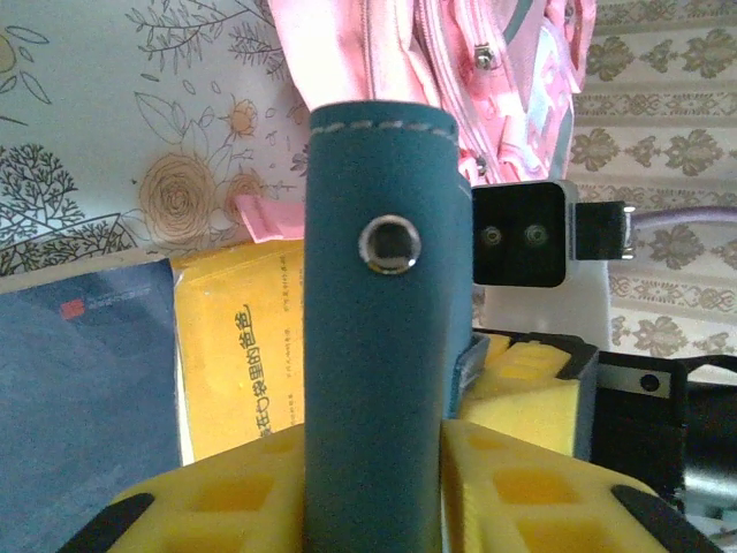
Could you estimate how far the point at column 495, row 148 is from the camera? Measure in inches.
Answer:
It's roughly 12.9in from the lens.
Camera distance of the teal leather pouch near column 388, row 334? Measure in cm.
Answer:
Somewhere near 5.2cm.
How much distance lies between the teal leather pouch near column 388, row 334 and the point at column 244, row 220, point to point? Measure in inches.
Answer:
Approximately 7.0in.
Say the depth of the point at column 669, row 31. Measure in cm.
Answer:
66.5cm, roughly.
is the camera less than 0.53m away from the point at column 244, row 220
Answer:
Yep
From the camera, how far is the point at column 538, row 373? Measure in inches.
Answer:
Somewhere near 4.8in.
